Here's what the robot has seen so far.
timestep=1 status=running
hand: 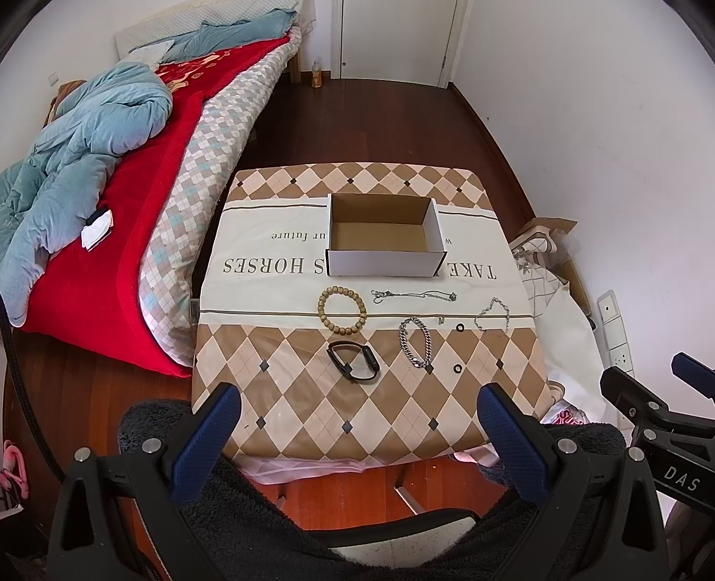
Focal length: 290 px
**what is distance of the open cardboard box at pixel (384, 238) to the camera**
50.6 centimetres

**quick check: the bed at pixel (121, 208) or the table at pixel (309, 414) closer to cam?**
the table

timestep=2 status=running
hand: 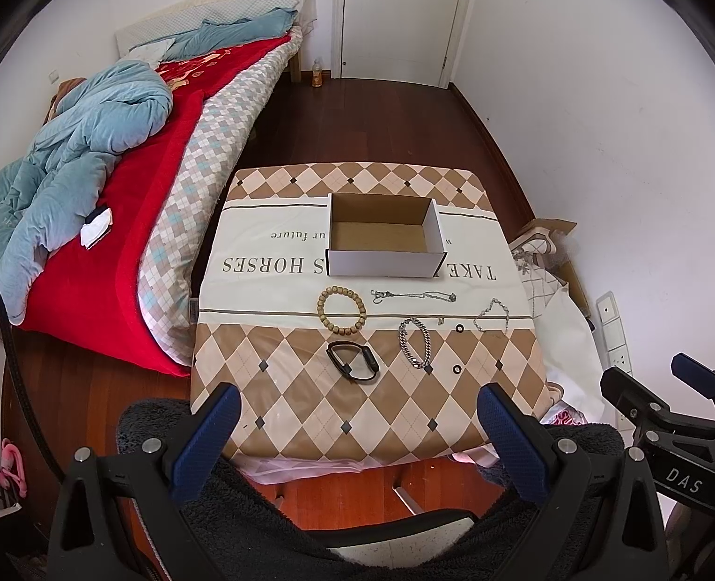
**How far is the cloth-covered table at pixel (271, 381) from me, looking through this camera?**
38.0 centimetres

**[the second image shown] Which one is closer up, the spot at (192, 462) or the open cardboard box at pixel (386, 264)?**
the spot at (192, 462)

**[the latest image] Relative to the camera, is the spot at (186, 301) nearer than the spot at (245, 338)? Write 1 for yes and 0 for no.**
0

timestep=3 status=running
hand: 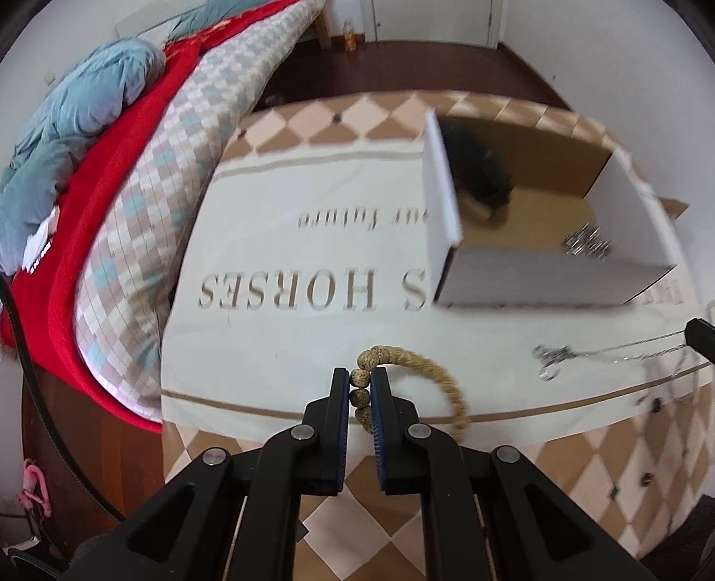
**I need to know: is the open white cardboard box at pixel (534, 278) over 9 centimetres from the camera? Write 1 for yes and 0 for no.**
1

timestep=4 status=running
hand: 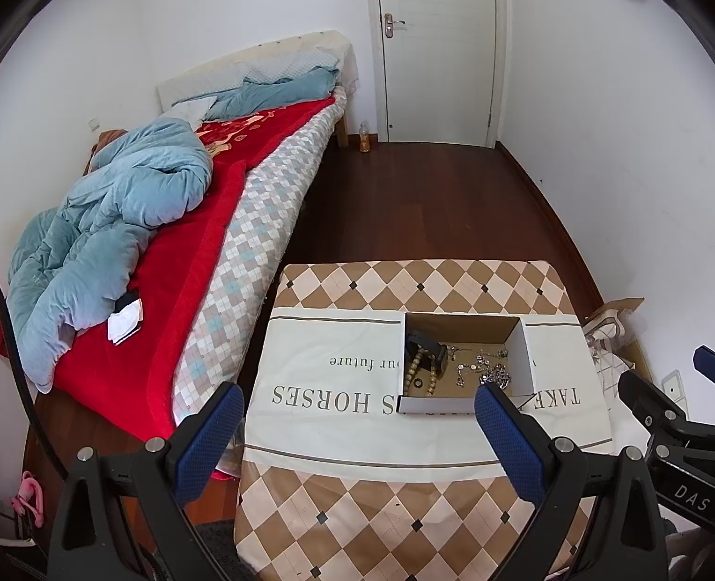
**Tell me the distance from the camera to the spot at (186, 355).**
41.1 centimetres

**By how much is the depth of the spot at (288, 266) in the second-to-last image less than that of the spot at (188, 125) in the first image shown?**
39.6 centimetres

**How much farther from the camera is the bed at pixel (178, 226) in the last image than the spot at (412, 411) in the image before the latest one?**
53.4 centimetres

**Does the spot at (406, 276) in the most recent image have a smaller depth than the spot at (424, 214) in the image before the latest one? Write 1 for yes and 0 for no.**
0

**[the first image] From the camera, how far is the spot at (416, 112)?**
159.4 centimetres

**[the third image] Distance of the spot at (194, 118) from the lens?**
33.9 centimetres

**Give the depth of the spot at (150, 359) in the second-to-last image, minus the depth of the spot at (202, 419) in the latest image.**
15.8 centimetres

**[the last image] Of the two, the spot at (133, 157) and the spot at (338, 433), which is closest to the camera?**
the spot at (338, 433)

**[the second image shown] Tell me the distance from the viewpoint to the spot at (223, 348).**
39.6 centimetres

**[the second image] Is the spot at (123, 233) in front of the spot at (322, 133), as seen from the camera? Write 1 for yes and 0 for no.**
1

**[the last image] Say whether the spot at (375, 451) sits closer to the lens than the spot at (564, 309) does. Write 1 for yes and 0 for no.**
1

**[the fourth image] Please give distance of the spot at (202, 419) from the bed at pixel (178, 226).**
71.9 centimetres

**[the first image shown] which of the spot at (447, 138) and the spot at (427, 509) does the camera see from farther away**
the spot at (447, 138)

